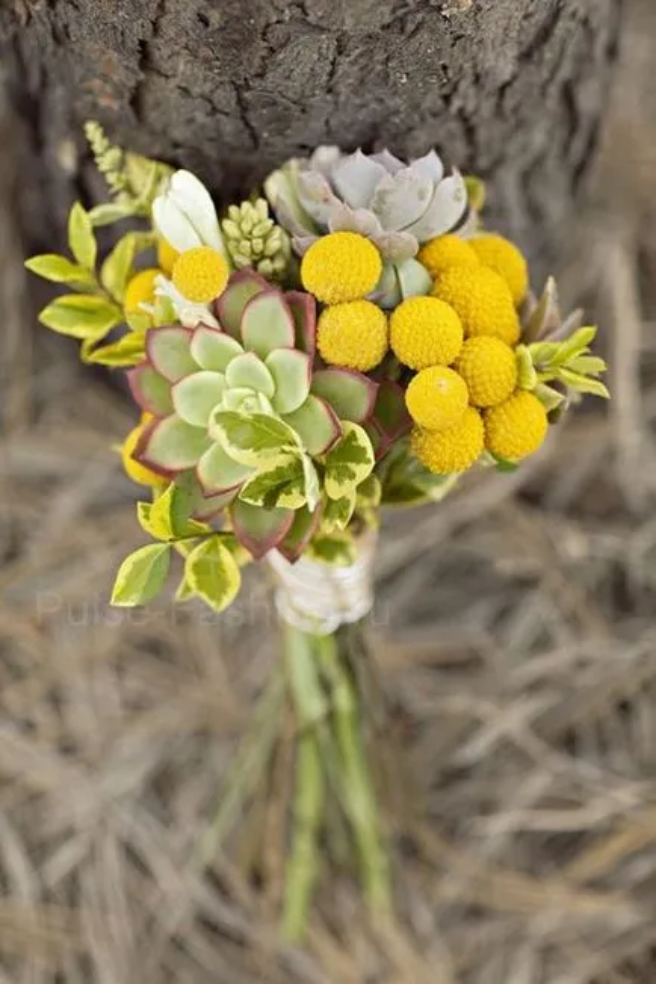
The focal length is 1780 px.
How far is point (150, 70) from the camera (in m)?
0.640
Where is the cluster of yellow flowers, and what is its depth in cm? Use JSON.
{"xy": [437, 340], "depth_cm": 58.0}
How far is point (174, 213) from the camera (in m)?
0.600
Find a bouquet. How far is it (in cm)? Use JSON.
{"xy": [306, 419], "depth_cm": 57.8}
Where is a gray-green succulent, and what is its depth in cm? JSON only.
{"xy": [372, 207], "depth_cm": 59.9}
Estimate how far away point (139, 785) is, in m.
0.870
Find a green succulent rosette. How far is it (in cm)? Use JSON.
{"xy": [256, 419], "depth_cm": 56.8}
